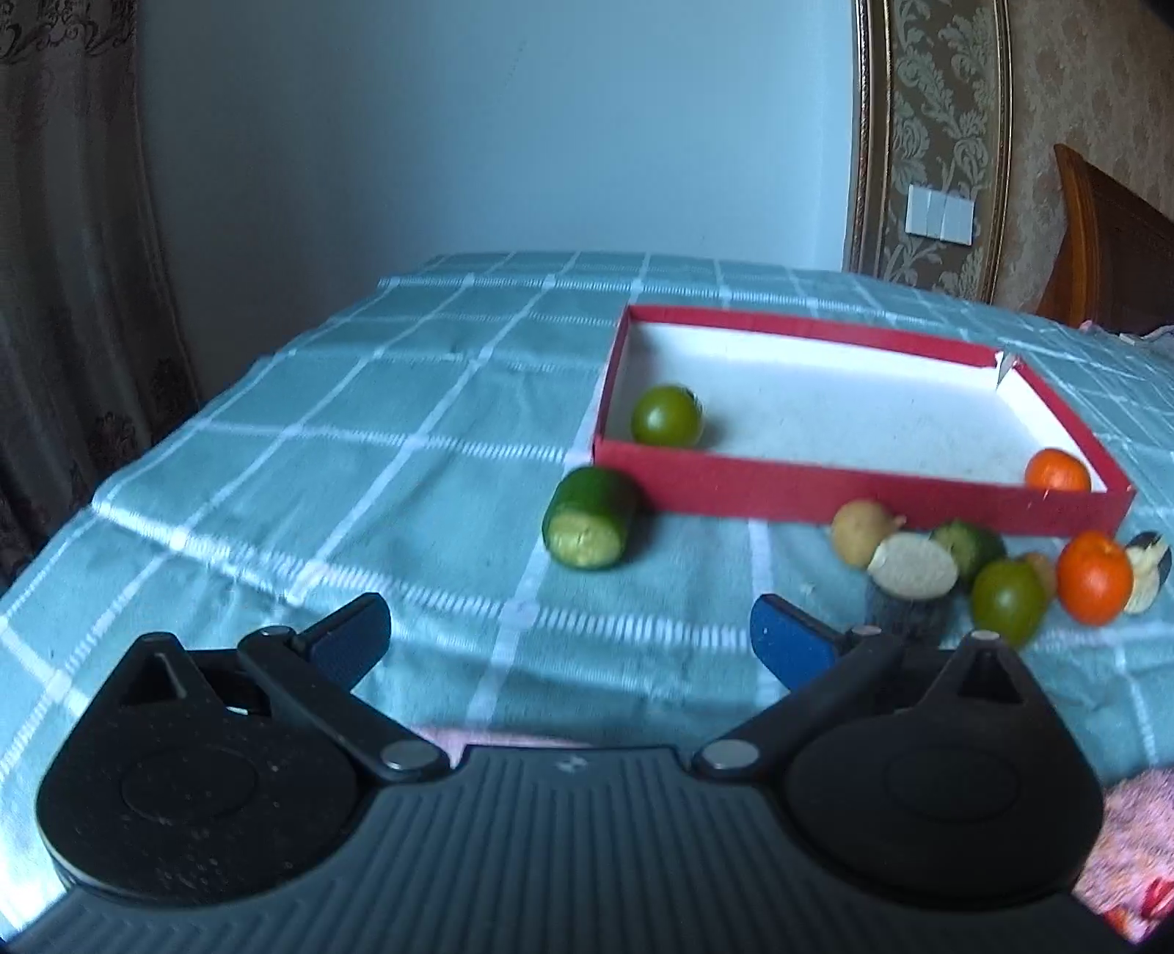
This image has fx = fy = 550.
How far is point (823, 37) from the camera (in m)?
0.632
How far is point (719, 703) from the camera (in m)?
0.156
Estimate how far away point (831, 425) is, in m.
0.292
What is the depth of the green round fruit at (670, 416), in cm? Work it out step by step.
True span ≈ 3.2 cm
Edge pixels: (632, 416), (702, 416)
Apparent span = 702 − 632 = 70 px
Depth = focal length × true span ÷ apparent span = 550 × 3.2 ÷ 70 = 25.1 cm
